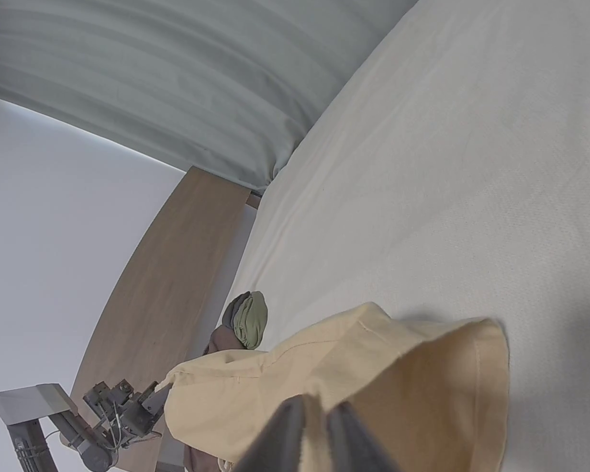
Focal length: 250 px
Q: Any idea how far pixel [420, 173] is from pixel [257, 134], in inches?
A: 44.9
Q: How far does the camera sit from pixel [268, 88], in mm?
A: 1063
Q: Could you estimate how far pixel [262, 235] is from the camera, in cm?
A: 91.7
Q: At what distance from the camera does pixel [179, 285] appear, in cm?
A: 104.3
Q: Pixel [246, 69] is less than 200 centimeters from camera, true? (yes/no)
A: Yes.
